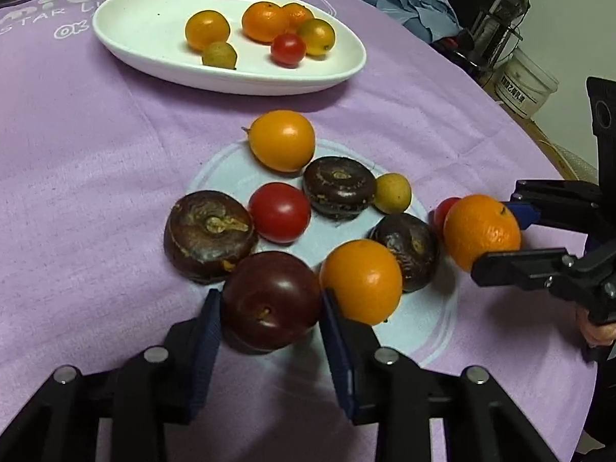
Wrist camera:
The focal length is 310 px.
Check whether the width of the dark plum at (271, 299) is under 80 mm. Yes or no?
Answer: Yes
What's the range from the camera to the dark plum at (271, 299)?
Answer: The depth is 10.3 cm.
